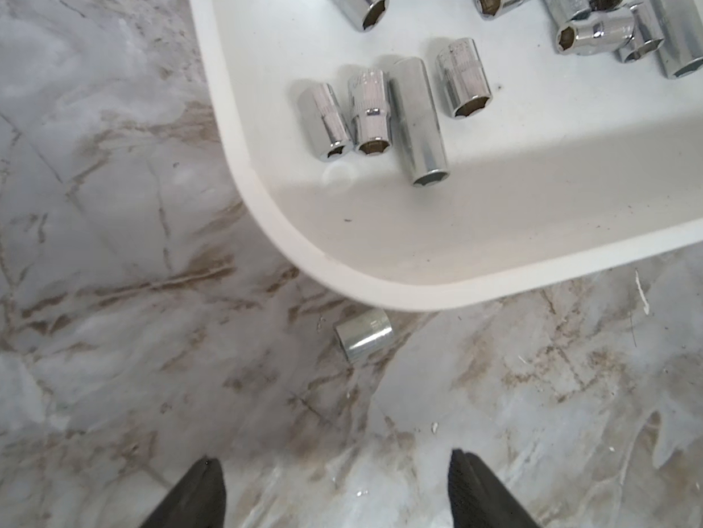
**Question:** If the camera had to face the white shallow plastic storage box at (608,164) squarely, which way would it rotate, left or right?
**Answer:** right

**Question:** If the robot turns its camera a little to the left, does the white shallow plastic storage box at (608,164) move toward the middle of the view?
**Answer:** no

